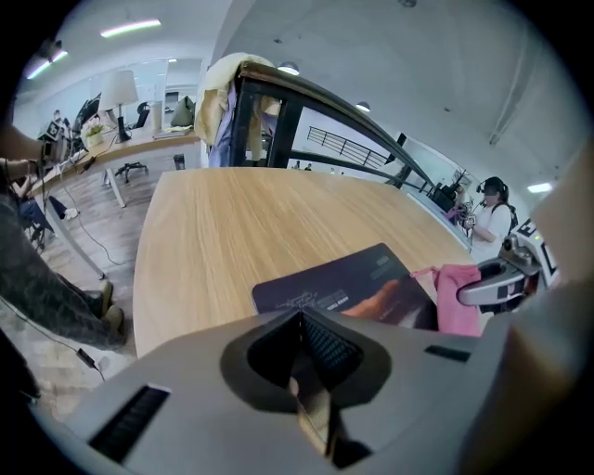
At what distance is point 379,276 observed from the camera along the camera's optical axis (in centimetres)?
16.7

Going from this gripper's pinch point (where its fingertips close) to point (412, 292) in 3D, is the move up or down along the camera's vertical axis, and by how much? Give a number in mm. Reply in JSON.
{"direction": "down", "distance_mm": 26}

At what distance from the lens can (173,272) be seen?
101 millimetres

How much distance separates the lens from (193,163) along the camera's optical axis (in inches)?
20.12

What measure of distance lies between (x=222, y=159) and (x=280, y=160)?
198 mm

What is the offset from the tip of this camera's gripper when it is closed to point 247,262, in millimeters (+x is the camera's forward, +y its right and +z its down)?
(24, -57, -29)

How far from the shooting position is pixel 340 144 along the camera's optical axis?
5310mm

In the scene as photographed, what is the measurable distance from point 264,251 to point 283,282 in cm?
4.1

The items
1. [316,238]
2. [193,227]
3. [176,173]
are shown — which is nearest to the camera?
[193,227]

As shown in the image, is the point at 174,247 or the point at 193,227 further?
the point at 193,227

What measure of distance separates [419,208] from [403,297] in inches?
30.93

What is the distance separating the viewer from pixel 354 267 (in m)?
0.167

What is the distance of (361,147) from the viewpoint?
4.732 metres

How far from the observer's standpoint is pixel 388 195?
0.537 meters

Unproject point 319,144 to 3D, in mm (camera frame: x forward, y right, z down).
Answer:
(5713, 1096, -4361)

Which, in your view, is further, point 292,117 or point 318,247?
point 292,117

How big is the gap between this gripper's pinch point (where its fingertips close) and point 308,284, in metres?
0.026

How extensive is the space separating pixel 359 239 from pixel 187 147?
0.732 m

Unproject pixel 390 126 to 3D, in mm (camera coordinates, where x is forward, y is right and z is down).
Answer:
(3732, 3459, -4109)

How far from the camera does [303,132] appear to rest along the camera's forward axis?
5220 mm

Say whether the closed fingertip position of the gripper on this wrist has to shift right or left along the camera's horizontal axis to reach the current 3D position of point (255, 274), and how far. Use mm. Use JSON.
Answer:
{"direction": "left", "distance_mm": 46}

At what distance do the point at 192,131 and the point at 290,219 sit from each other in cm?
74.3

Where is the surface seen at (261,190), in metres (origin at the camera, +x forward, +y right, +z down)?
(0.241, -0.063, -0.086)

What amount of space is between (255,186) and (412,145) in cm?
641.7

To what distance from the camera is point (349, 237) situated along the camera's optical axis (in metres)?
0.212

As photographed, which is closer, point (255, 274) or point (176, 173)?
point (255, 274)

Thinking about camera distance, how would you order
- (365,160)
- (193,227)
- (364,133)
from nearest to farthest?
1. (193,227)
2. (364,133)
3. (365,160)
